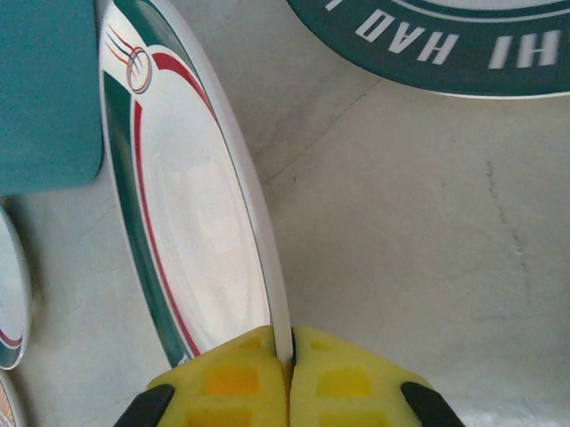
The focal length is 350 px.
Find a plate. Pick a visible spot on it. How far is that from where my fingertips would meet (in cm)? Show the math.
Where the fingertips would meet: pixel (286, 346), depth ≈ 9.3 cm
Plate: pixel (14, 307), depth ≈ 36.2 cm
Forward = object depth - fingertip depth = 36.2 - 9.3 = 26.9 cm
Right of the fingertips ≈ -27.9 cm
Down from the fingertips ≈ 6.2 cm
Straight-line distance = √(forward² + right² + down²) = √(26.9² + (-27.9)² + 6.2²) = 39.2 cm
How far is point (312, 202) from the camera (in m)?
0.146
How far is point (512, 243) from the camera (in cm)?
10.7
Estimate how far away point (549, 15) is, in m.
0.091
